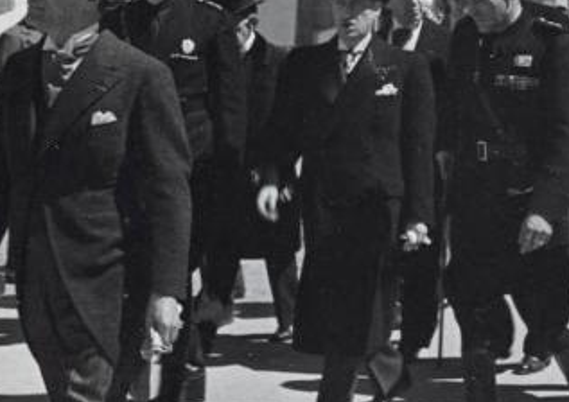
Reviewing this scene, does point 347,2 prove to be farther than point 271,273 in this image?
No

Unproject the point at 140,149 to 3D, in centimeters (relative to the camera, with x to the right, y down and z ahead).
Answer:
(-42, -15, 449)

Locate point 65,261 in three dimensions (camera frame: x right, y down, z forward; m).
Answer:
(-0.62, 0.17, 4.39)

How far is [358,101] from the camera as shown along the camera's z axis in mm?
6486

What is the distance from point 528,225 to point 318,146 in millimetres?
1071

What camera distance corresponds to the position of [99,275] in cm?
444

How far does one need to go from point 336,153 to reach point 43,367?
2305 millimetres

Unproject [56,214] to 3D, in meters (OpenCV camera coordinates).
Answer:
(-0.65, 0.04, 4.41)

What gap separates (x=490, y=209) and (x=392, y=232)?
0.54 meters

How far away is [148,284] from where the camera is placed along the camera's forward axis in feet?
14.7

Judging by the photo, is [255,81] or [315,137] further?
[255,81]

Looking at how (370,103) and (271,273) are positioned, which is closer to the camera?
(370,103)

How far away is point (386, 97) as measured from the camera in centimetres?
648

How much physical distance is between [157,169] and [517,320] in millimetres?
5767

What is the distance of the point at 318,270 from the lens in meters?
6.52

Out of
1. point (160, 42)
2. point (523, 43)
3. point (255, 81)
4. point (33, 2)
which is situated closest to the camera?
point (33, 2)

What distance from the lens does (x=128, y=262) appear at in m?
4.51

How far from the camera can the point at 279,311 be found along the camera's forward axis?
8.99 metres

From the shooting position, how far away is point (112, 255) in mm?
4450

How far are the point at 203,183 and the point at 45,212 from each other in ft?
9.85

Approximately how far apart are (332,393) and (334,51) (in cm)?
148

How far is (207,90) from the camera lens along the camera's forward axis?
24.3ft

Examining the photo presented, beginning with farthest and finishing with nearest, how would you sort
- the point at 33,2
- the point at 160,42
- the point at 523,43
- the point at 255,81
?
the point at 255,81 > the point at 160,42 > the point at 523,43 > the point at 33,2
